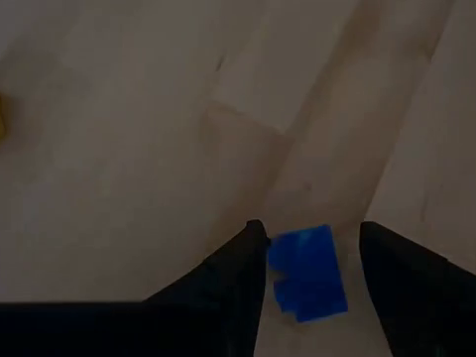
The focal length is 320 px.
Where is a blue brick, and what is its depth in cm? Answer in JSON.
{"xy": [307, 273], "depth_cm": 11.8}
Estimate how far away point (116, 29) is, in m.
0.16
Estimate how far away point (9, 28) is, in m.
0.15
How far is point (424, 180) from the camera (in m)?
0.16
